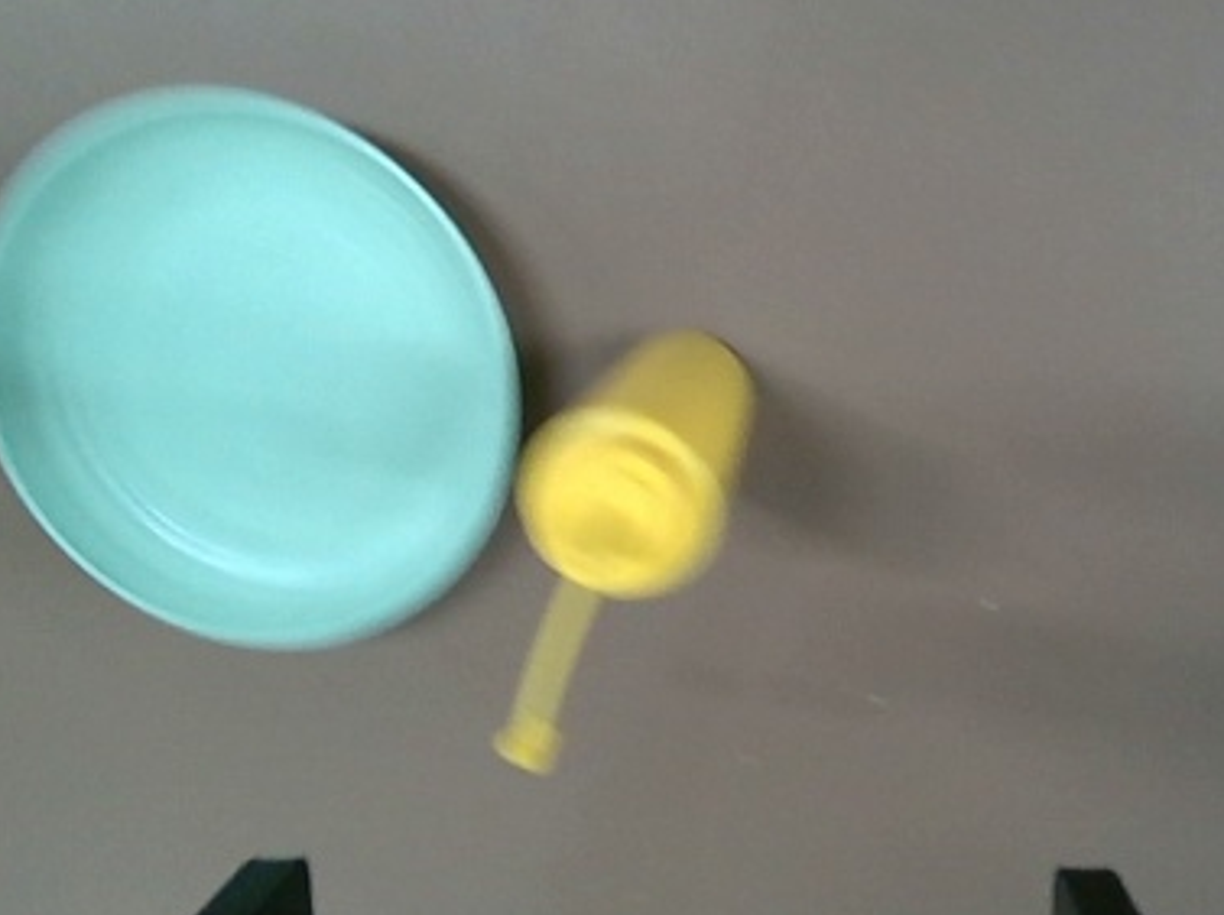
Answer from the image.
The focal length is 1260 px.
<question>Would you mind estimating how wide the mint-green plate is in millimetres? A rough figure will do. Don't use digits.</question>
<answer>two hundred four millimetres</answer>
